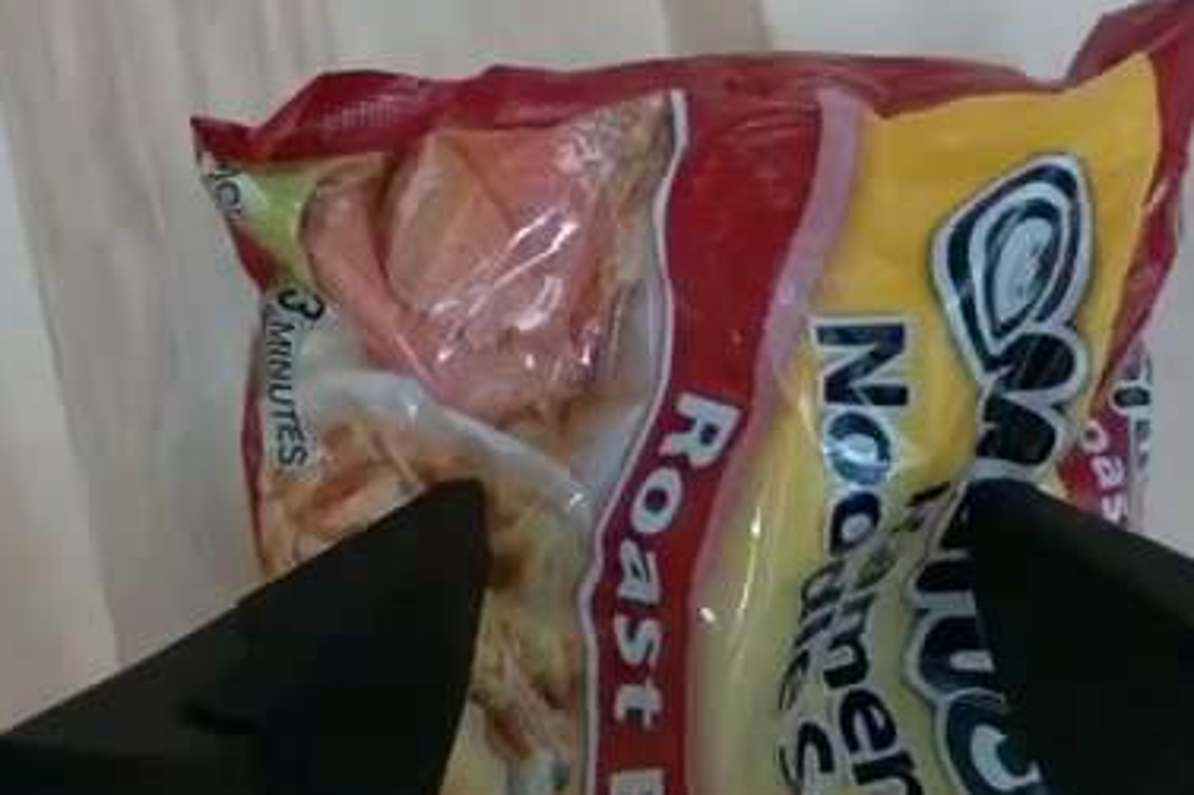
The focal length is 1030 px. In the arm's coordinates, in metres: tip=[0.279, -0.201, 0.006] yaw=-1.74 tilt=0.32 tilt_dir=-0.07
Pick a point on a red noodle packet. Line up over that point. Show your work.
Red noodle packet: pixel (685, 435)
Going straight down, the gripper lands at: (724, 530)
Error right in the image ≈ -0.004 m
Error up in the image ≈ 0.011 m
Image right, in the arm's axes = (cos(yaw), sin(yaw)) = (cos(-1.74), sin(-1.74)) = (-0.168, -0.986)
Image up, in the arm's axes = (-sin(yaw), cos(yaw)) = (0.986, -0.168)
Move = error right × image right + error up × image up = -0.004 × (-0.168, -0.986) + 0.011 × (0.986, -0.168) = (0.012, 0.002) m
New position = tip + move = (0.279, -0.201) + (0.012, 0.002) = (0.291, -0.199) m
Distance to move = √(0.012² + 0.002²) = 0.012 m
Already lined up (within 0.02 m)? 0.012 < 0.02, so yes
